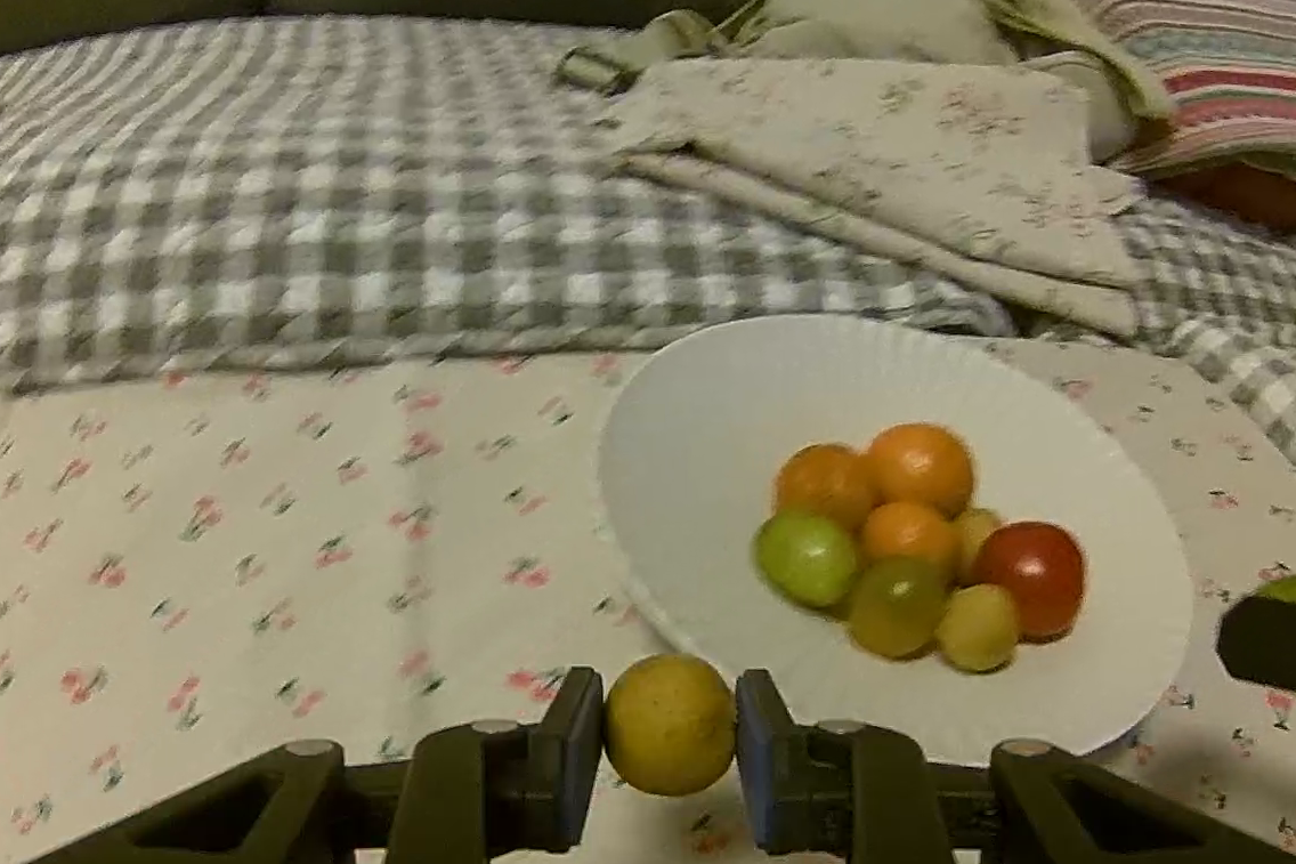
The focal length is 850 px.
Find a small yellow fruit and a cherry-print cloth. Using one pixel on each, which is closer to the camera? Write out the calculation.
Small yellow fruit: pixel (671, 718), depth ≈ 13.9 cm
Cherry-print cloth: pixel (56, 610), depth ≈ 23.5 cm
Comparison: 13.9 < 23.5
Answer: small yellow fruit
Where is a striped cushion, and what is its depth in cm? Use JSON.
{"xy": [1248, 58], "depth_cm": 48.2}
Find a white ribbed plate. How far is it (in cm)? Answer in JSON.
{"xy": [696, 439], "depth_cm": 30.0}
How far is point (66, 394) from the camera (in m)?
0.310
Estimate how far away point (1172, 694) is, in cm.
26.5
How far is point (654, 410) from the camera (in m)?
0.296
